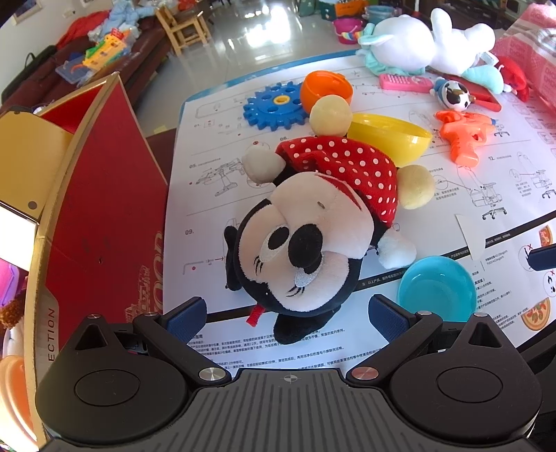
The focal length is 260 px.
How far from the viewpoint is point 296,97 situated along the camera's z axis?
0.351m

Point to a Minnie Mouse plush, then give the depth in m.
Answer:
(312, 222), 0.153 m

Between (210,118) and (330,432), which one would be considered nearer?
(330,432)

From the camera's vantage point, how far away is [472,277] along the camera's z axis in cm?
20.2

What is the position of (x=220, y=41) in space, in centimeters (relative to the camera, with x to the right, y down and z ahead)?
(-65.1, -183.9, 188.6)

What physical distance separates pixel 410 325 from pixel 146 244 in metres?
0.245

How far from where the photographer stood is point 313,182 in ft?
0.554

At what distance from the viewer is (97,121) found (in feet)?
0.477

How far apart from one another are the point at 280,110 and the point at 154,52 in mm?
2125

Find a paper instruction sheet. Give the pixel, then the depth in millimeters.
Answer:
(347,347), 201 millimeters

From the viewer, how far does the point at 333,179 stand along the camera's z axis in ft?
0.578

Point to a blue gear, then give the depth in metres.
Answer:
(274, 105), 0.348 metres

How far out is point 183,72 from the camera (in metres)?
1.644

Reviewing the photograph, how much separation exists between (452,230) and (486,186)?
87 millimetres

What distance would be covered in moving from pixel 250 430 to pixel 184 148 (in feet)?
1.296

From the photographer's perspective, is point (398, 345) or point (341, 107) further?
point (341, 107)

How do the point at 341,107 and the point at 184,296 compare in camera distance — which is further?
the point at 184,296

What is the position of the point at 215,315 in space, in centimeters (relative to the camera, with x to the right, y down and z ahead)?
(-7.1, 7.5, 23.6)

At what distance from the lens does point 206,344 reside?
224 millimetres

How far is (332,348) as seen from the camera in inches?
8.03
